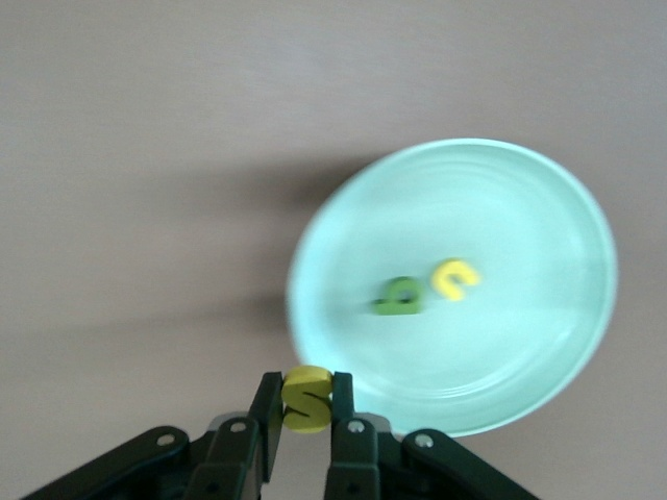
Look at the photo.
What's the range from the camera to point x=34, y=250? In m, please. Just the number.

0.255

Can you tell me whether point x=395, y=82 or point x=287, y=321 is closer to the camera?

point x=395, y=82

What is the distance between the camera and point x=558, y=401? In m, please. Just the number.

0.287

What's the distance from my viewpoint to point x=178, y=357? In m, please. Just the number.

0.276

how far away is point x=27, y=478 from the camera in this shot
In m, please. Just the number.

0.301

